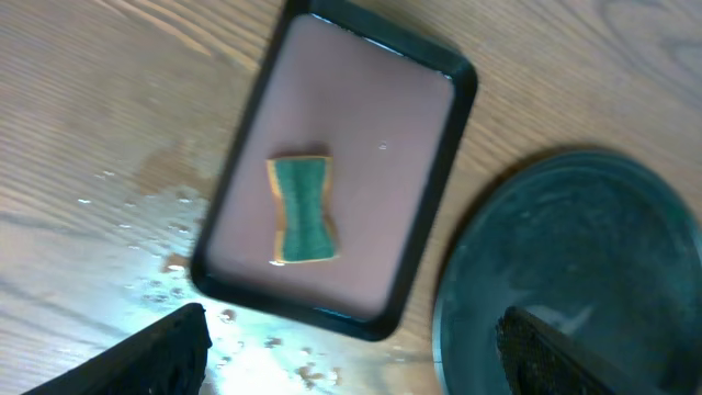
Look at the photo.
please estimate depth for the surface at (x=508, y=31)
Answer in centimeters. approx. 37.9 centimeters
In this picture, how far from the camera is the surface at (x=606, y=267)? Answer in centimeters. approx. 40.8 centimeters
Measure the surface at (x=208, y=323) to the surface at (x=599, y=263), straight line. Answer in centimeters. approx. 42.3 centimeters
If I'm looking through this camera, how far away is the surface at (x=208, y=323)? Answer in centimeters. approx. 31.9 centimeters
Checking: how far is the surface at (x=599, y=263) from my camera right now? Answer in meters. approx. 0.405 meters
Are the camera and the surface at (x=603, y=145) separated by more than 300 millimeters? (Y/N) Y
